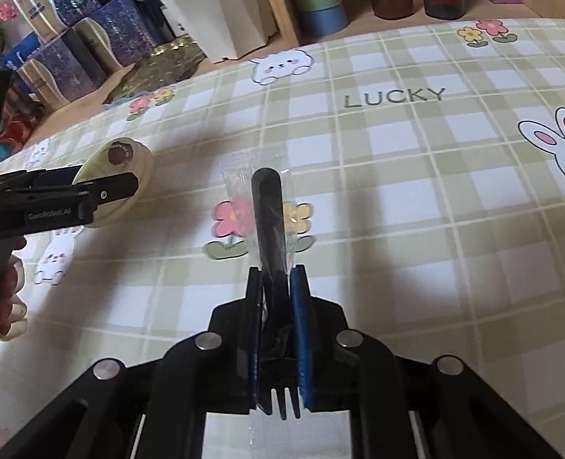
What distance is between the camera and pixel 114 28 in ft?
1.774

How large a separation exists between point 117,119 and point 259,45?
239mm

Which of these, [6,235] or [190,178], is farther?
[190,178]

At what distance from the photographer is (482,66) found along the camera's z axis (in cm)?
24.7

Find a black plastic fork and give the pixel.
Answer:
(267, 208)

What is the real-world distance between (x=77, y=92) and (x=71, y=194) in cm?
66.2

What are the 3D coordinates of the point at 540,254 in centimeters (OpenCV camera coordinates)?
(15.1, 1.9, 14.8)

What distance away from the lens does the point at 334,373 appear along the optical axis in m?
0.075

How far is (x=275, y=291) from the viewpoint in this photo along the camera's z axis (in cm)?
11.7

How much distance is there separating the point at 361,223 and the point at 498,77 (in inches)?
8.21

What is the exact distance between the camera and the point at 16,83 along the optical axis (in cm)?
60.2

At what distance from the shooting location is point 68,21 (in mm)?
504

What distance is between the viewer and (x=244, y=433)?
149 millimetres

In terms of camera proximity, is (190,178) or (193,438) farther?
(190,178)

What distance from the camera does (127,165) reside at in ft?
0.782

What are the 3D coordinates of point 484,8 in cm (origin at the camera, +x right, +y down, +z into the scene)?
(32.6, -33.8, 35.6)

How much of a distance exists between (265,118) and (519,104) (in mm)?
233

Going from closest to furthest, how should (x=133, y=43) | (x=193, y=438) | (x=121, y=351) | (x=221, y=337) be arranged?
1. (x=193, y=438)
2. (x=221, y=337)
3. (x=121, y=351)
4. (x=133, y=43)
